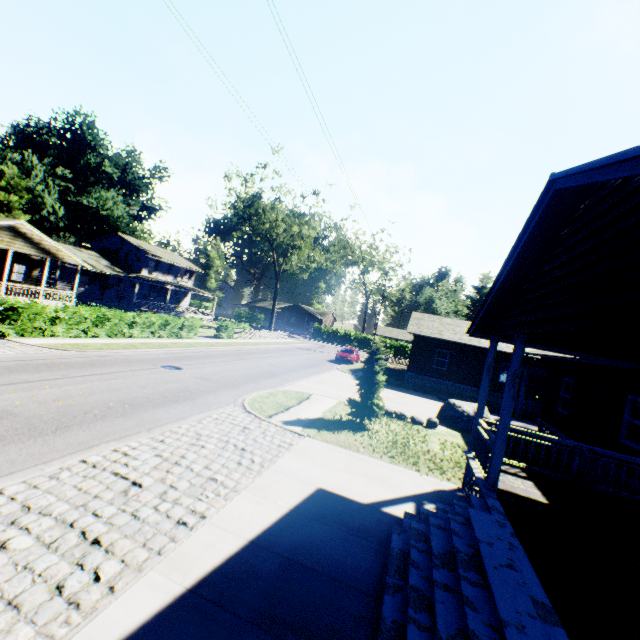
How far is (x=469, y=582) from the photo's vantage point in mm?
4281

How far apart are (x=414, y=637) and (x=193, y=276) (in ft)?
179

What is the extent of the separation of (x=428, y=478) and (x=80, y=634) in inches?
331

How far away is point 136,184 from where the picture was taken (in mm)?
56875

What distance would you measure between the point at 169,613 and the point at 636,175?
6.85 m

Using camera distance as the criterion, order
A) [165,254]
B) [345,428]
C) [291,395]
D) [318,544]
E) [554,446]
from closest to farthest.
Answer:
[318,544]
[554,446]
[345,428]
[291,395]
[165,254]

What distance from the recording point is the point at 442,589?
14.2ft

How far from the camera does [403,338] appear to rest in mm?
73188

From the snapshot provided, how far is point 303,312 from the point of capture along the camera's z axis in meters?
72.9

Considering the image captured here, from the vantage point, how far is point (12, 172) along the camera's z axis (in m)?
41.0

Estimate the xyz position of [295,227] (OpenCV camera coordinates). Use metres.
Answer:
(-3.51, -13.27, 45.91)

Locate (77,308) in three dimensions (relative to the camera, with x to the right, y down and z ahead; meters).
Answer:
(-14.07, -0.67, 18.56)

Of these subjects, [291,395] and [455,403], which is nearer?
[291,395]

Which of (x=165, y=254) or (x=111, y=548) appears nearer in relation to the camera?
(x=111, y=548)

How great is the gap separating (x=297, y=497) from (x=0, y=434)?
22.3 ft

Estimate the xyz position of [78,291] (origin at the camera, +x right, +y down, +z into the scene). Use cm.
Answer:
(-2689, -317, 3562)

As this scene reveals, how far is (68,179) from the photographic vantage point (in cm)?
5088

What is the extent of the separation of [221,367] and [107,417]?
10.0 metres

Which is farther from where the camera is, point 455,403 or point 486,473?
point 455,403

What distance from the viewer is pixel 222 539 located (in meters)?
5.38

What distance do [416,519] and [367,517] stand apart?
1037mm

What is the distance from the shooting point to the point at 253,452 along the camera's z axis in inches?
345

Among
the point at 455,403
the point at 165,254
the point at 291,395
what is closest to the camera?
the point at 291,395
